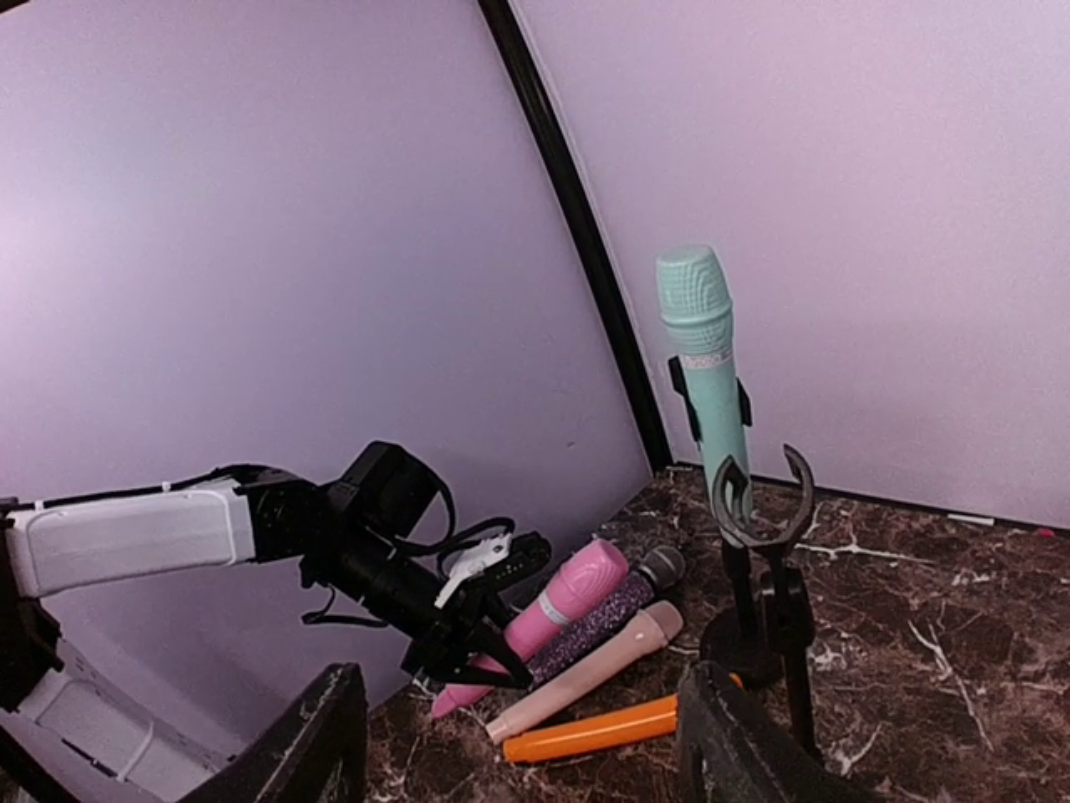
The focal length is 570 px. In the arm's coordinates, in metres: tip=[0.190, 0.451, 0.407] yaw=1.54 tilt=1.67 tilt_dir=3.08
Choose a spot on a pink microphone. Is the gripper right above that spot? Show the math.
Pink microphone: pixel (596, 569)
Going straight down, the gripper lands: below the picture
Gap right in the picture ~ -0.009 m
Gap up in the picture ~ 0.279 m
Picture right, in the arm's axes = (cos(yaw), sin(yaw)) = (cos(1.54), sin(1.54)) = (0.031, 1.000)
Picture up, in the arm's axes = (-sin(yaw), cos(yaw)) = (-1.000, 0.031)
Move = gap right * picture right + gap up * picture up = -0.009 * (0.031, 1.000) + 0.279 * (-1.000, 0.031) = (-0.279, 0.000) m
Target = tip + move = (0.190, 0.451) + (-0.279, 0.000) = (-0.089, 0.451) m
Length of the move = sqrt((-0.279)**2 + 0.000**2) = 0.279 m
Lined up (within 0.02 m)? 0.279 >= 0.02, so no
